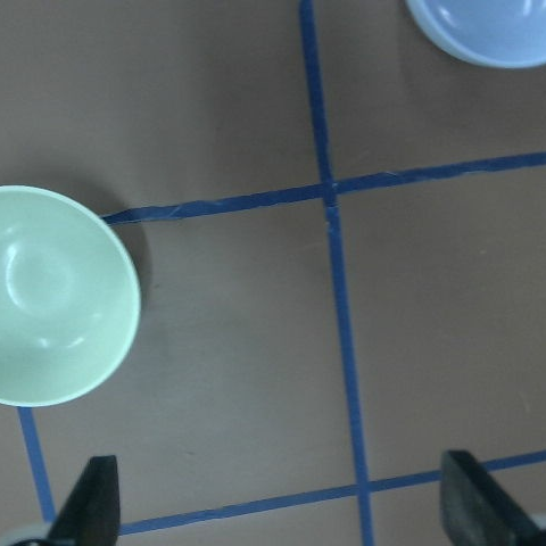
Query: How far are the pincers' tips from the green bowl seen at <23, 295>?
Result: The fingertips are 0.256 m from the green bowl seen at <23, 295>.
